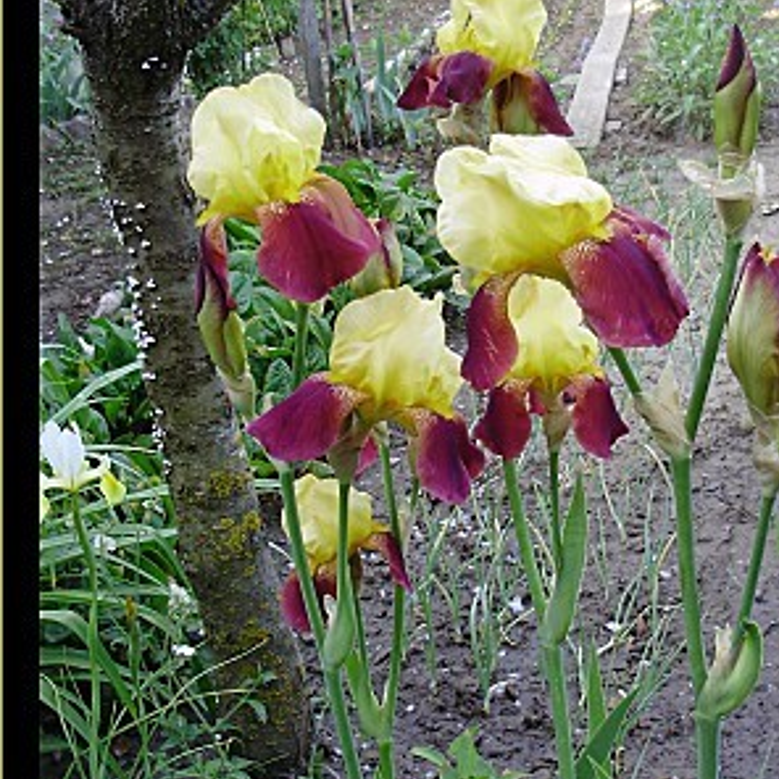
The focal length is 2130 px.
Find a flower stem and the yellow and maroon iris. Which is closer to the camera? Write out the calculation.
Flower stem: pixel (551, 690), depth ≈ 132.0 cm
Yellow and maroon iris: pixel (551, 243), depth ≈ 117.7 cm
Compare the depths: 117.7 < 132.0
Answer: yellow and maroon iris
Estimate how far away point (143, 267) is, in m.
1.571
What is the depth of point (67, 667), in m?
1.771
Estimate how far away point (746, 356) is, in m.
1.170
